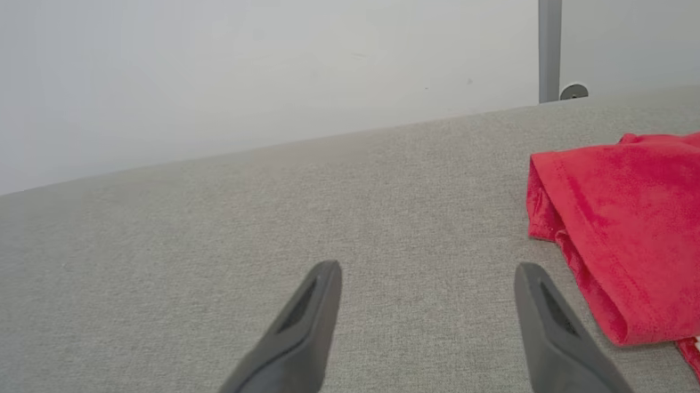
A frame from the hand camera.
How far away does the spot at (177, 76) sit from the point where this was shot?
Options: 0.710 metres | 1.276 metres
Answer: 0.710 metres
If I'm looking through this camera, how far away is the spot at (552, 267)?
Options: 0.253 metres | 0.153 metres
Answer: 0.253 metres
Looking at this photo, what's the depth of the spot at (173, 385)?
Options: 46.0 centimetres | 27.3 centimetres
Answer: 27.3 centimetres
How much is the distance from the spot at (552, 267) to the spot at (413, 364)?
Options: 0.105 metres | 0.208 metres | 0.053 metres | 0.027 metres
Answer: 0.105 metres
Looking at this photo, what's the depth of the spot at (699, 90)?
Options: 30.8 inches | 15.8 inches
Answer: 15.8 inches
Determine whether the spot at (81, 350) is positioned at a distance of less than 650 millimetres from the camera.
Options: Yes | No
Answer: Yes
